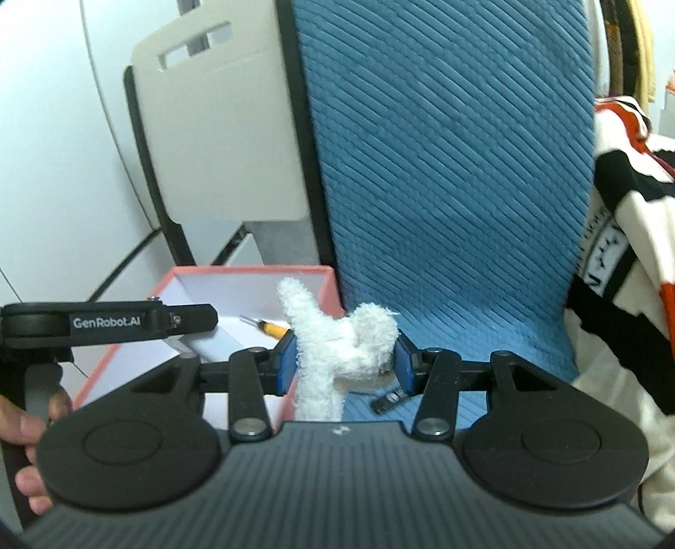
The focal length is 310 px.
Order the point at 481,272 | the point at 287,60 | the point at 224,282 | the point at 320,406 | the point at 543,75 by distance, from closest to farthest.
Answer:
the point at 320,406, the point at 543,75, the point at 287,60, the point at 481,272, the point at 224,282

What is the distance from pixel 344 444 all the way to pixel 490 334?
16.96 inches

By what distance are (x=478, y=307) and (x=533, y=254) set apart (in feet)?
0.36

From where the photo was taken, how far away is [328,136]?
314 millimetres

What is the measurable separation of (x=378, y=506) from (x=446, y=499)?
0.036 ft

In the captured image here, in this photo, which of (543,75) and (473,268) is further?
(473,268)

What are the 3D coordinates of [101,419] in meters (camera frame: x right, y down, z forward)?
(-0.053, 0.033, 0.049)

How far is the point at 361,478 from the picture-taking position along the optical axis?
1.76 inches

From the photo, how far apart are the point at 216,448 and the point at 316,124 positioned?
0.32 meters

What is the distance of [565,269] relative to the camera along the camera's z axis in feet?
1.08

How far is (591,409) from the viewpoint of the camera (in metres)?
0.05

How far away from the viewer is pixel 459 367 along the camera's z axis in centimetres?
8.6

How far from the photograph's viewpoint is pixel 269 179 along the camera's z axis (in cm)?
37.8

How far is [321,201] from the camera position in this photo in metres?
0.37

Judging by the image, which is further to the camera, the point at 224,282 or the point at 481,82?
the point at 224,282

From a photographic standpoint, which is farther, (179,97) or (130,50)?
(130,50)

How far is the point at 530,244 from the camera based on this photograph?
12.84 inches

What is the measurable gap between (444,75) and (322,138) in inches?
5.77

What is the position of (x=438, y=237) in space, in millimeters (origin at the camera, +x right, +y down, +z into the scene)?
(118, -41, 359)

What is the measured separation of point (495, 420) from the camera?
55mm

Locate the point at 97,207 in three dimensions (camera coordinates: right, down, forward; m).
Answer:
(-0.531, -0.143, 0.525)

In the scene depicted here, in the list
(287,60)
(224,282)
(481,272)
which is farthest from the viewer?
(224,282)

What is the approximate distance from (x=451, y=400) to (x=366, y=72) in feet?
1.00
